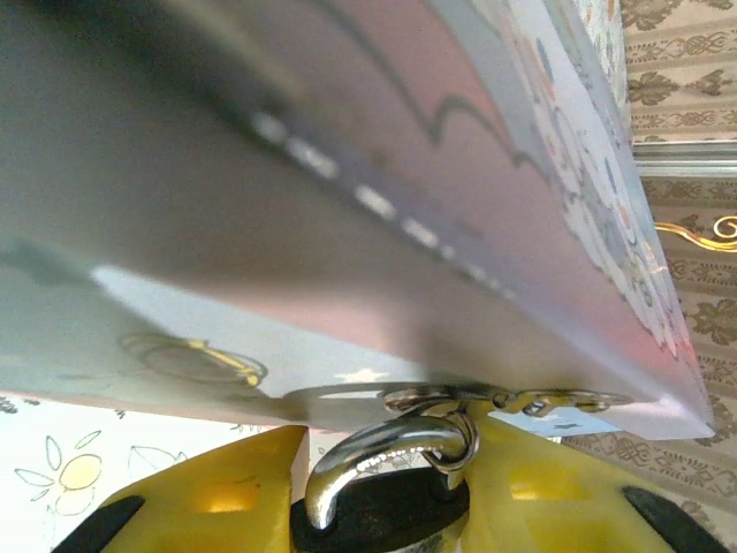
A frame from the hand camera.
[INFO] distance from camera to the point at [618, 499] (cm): 6.0
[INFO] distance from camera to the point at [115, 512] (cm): 6.0
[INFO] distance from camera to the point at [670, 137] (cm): 71.5
